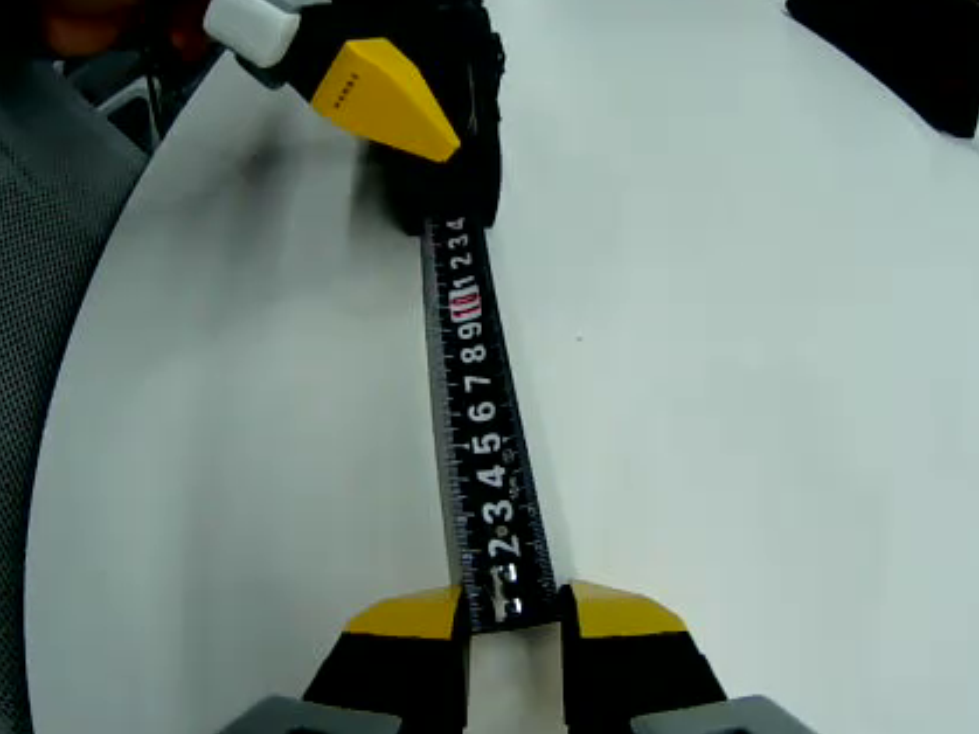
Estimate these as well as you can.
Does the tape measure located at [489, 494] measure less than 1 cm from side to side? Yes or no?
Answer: No
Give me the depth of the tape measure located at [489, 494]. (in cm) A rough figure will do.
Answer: 13 cm
